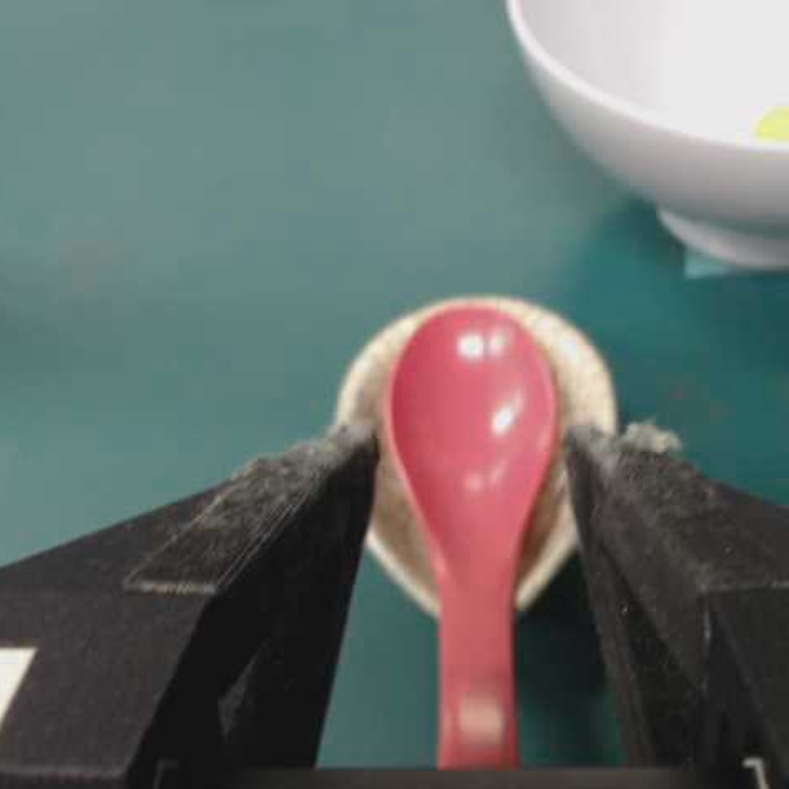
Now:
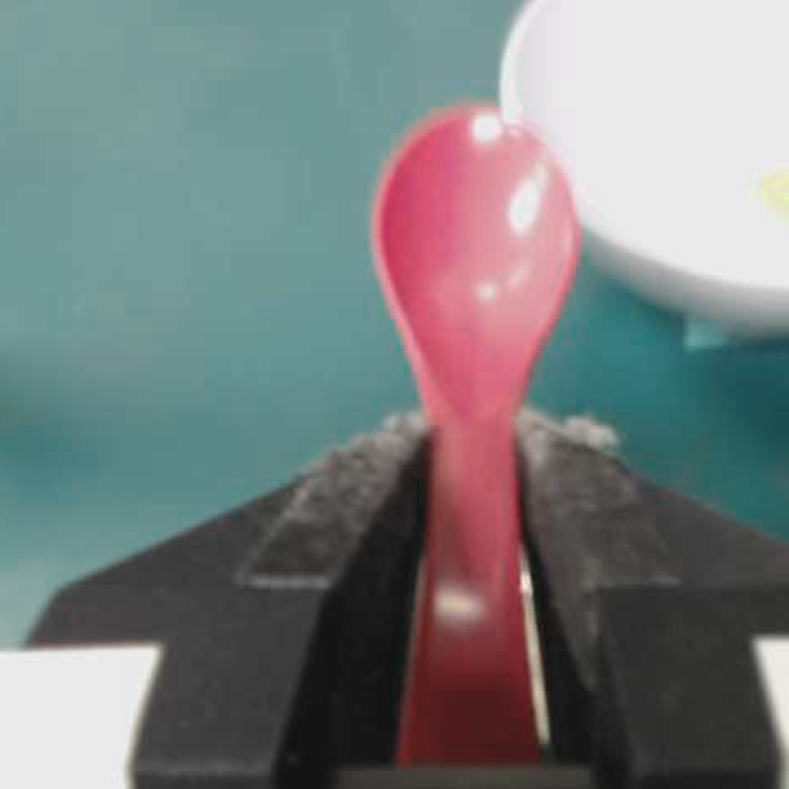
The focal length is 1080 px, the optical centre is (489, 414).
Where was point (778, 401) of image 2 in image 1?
[778, 323]
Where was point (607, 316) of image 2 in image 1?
[606, 247]
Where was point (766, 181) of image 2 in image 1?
[767, 124]
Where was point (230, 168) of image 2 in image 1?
[232, 116]
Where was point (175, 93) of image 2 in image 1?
[181, 53]
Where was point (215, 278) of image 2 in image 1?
[212, 207]
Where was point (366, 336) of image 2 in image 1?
[363, 260]
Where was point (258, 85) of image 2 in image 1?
[264, 48]
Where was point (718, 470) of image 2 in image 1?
[718, 383]
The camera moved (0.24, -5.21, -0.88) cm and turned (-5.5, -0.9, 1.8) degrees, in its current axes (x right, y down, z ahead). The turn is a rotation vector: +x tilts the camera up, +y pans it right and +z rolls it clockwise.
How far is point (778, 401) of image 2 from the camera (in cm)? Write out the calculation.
In image 1: (778, 323)
Lens distortion: small
With the camera's turn undone = (778, 323) rotated by (5.5, 0.9, -1.8) degrees = (796, 207)
Disparity in y = 207 - 401 = -194 px
Pixels from centre = 207 - 414 = -207 px
Depth = (focal length * move down - pixels from centre * move ahead) / disparity = (1080 * (-5.21) - (-207) * (-0.88)) / (-194) = (-5626.8 - 182.16) / (-194) = -5808.96 / (-194) = 29.9 cm
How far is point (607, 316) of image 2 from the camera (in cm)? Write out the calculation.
In image 1: (606, 247)
Lens distortion: small
With the camera's turn undone = (606, 247) rotated by (5.5, 0.9, -1.8) degrees = (619, 135)
Disparity in y = 135 - 316 = -181 px
Pixels from centre = 135 - 414 = -279 px
Depth = (focal length * move down - pixels from centre * move ahead) / disparity = (1080 * (-5.21) - (-279) * (-0.88)) / (-181) = (-5626.8 - 245.52) / (-181) = -5872.32 / (-181) = 32.4 cm
